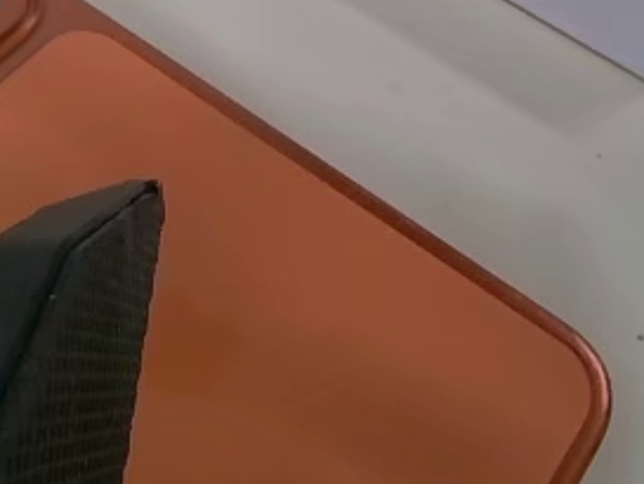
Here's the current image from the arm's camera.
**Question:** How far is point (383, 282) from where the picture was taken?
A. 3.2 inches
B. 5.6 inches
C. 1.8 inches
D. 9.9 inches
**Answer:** B.

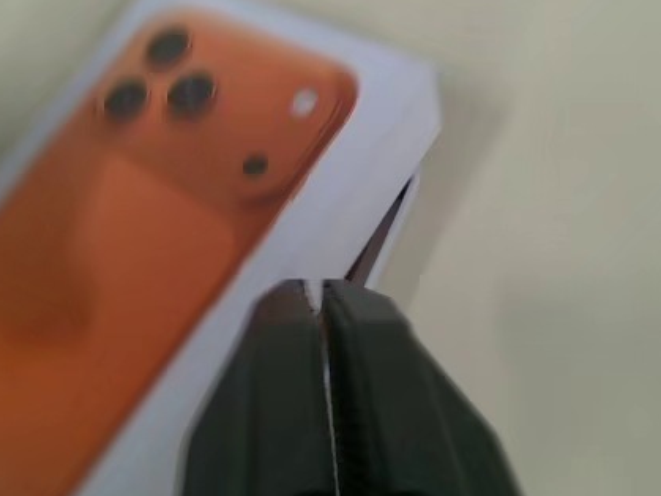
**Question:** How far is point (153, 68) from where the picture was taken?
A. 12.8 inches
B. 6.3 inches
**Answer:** B.

